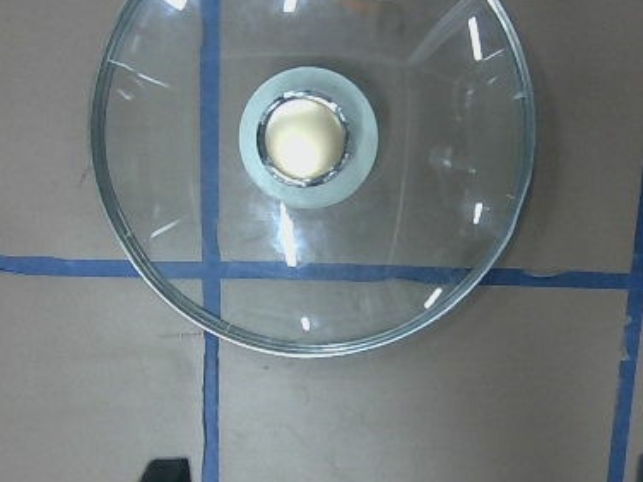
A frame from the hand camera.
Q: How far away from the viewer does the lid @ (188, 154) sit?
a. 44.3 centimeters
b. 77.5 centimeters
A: a
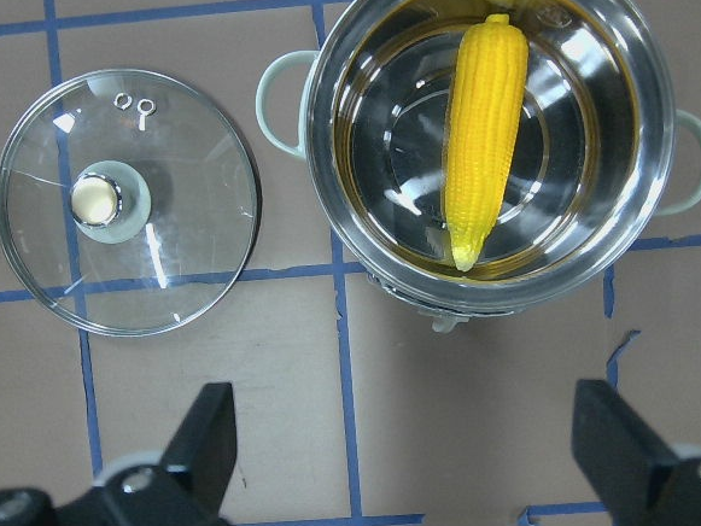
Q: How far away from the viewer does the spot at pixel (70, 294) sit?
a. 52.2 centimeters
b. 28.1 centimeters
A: a
